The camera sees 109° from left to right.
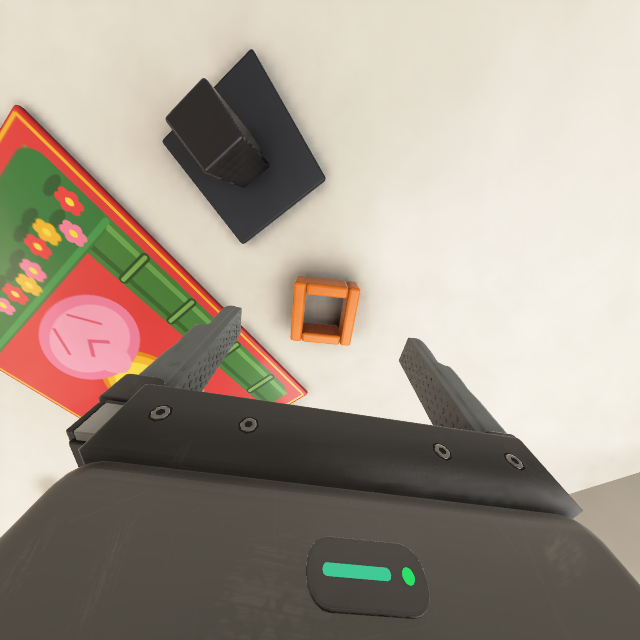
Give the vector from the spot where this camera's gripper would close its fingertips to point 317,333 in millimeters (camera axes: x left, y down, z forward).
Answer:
(6, 3, 66)

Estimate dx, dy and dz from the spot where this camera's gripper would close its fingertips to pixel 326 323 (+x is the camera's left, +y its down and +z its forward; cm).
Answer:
(-0.4, -0.7, 8.9)

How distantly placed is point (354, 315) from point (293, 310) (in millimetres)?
57

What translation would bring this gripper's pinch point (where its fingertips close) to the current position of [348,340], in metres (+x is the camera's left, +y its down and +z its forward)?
(-0.025, 0.010, 0.068)

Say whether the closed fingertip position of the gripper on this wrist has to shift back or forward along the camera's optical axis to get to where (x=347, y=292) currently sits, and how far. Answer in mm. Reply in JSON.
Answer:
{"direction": "forward", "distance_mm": 48}

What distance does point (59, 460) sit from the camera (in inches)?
13.06

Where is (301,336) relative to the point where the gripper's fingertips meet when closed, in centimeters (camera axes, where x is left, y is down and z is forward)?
(2.1, 0.6, 6.8)

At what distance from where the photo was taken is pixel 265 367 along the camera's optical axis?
25.7 centimetres

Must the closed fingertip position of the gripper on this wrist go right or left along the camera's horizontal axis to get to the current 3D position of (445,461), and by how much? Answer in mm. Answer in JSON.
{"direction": "right", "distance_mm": 28}

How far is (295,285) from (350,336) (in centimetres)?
7.2

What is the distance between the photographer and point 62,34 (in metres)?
0.151

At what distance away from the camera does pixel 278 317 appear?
0.238 meters

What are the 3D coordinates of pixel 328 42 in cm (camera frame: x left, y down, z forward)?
(-0.6, -18.8, 15.3)

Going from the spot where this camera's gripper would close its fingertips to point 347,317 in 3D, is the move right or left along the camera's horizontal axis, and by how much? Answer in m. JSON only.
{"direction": "right", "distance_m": 0.023}

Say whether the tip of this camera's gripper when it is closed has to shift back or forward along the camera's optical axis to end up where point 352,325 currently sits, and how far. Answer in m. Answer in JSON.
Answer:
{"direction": "forward", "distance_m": 0.061}

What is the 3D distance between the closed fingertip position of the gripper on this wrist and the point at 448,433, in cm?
9.6

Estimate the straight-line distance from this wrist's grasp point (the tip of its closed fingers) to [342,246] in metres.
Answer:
0.098

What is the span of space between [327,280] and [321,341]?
0.194ft

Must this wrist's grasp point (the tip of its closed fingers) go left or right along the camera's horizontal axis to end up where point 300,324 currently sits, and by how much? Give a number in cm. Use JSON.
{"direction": "left", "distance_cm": 2.1}

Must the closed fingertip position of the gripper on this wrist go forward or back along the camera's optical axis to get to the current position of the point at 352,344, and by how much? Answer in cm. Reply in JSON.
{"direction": "forward", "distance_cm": 10.0}
